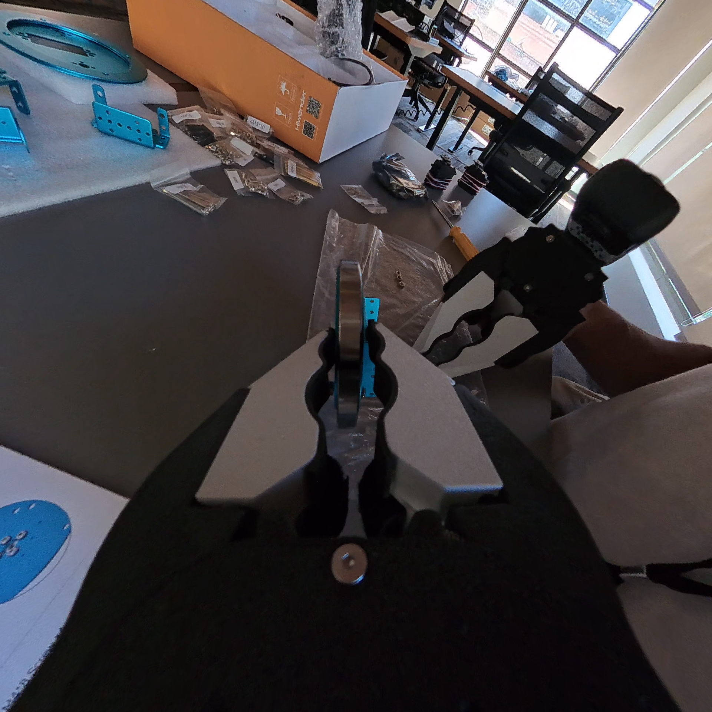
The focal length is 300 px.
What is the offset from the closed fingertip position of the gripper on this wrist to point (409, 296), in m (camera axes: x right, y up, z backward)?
(0.059, 0.050, -0.172)

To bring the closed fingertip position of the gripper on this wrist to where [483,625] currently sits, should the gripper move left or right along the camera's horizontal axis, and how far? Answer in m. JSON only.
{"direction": "right", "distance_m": 0.018}

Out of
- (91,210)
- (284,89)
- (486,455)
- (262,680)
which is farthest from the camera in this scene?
(284,89)

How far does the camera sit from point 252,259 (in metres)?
0.264

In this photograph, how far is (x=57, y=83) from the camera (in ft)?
0.894

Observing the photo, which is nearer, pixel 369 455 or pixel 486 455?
pixel 486 455

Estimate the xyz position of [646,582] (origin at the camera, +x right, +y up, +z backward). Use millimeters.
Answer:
(186, -145, -191)

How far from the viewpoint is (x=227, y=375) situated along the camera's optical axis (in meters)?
0.196

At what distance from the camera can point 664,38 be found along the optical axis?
12.537ft

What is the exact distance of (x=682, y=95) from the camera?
396.3 centimetres

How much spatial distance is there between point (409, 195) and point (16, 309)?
44.9 centimetres

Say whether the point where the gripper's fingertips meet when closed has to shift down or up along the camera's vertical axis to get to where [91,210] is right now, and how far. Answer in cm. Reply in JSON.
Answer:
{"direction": "up", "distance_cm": 9.7}

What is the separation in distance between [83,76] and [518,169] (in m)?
2.324

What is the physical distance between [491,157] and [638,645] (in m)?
2.446

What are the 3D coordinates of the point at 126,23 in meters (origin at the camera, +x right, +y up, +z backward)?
(-0.329, 0.476, -0.428)

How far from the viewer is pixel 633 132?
4.333m

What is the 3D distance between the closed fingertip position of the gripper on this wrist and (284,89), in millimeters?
387

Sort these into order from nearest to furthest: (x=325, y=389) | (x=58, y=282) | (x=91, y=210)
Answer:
(x=325, y=389) < (x=58, y=282) < (x=91, y=210)

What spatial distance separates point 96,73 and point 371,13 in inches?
83.30

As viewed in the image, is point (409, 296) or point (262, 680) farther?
point (409, 296)

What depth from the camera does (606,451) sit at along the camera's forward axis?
251mm

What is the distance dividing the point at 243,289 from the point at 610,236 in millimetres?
246

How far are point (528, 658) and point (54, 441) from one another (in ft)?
0.654

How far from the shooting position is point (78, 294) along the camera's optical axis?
18.8 centimetres

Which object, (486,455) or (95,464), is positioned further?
(95,464)

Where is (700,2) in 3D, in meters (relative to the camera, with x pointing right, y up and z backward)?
(4.102, 4.212, -3.555)

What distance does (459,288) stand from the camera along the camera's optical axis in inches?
9.68
